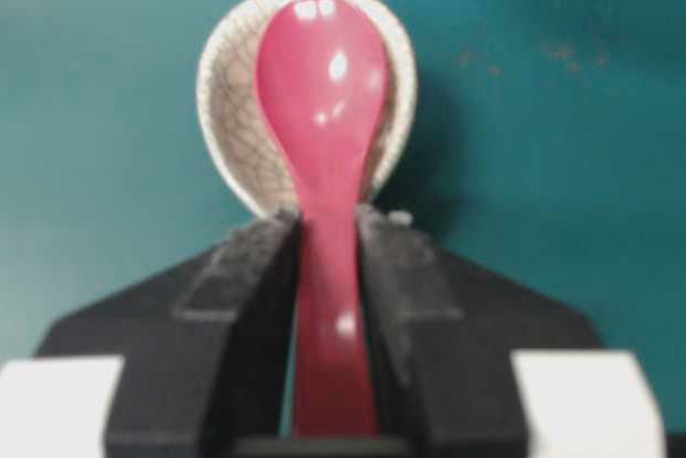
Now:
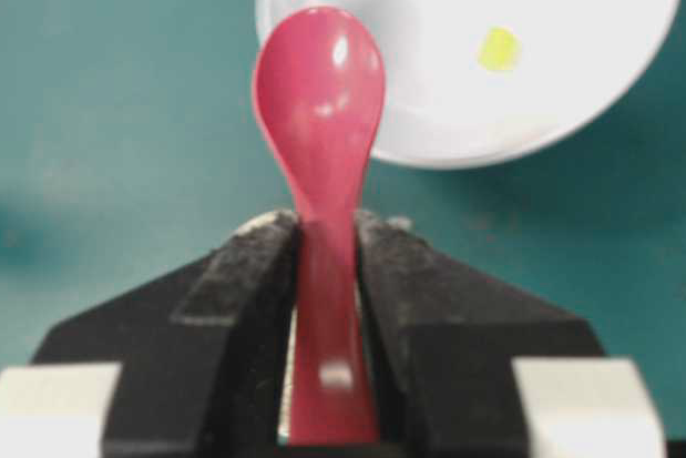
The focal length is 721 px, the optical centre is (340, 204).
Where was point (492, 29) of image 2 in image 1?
out of view
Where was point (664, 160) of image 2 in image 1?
out of view
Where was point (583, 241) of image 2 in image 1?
out of view
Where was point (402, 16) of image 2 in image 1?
out of view
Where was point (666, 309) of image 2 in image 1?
out of view
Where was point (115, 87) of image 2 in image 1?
out of view
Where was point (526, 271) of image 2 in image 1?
[628, 104]
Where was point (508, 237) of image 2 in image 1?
[601, 70]
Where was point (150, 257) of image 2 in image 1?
[119, 70]
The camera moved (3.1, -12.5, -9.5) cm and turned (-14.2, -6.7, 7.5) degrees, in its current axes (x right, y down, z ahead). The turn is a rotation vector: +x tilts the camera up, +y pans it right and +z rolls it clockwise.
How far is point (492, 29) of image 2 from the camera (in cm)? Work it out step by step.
In image 1: out of view, so can't triangulate
Estimated depth ≈ 30.2 cm
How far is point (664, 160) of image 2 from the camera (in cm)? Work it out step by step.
In image 1: out of view, so can't triangulate
Estimated depth ≈ 29.3 cm
